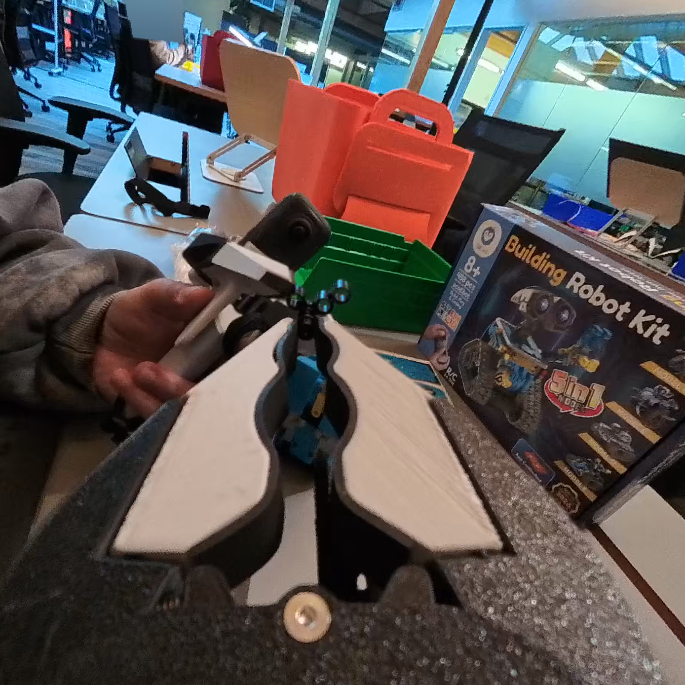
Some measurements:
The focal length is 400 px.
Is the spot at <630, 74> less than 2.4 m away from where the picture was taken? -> No
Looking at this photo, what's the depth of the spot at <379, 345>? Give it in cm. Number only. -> 60.9
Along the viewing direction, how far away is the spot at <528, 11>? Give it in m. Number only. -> 5.116
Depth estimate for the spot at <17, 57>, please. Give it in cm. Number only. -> 306.7
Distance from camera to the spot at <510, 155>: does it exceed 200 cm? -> No
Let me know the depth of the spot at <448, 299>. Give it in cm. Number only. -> 58.8
